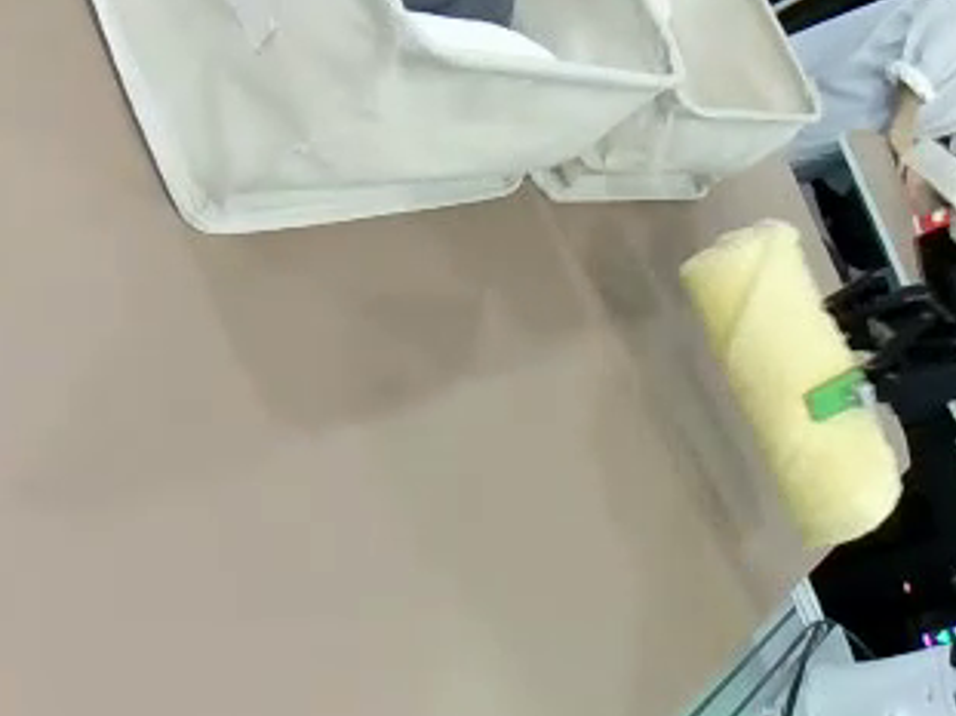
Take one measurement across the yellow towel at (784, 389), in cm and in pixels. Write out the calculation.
Physical span ≈ 8.8 cm
Opposite edges: (738, 411), (858, 356)
Apparent span = √((858 − 738)² + (411 − 356)²) = 132 px
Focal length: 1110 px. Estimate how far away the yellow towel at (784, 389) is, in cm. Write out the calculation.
Depth = focal length × physical span ÷ apparent span = 1110 × 8.8 ÷ 132 = 74.0 cm
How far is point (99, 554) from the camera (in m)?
0.364
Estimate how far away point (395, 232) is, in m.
0.562
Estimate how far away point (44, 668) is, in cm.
33.3
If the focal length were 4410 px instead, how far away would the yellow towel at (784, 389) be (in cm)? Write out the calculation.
Depth = focal length × physical span ÷ apparent span = 4410 × 8.8 ÷ 132 = 294.0 cm
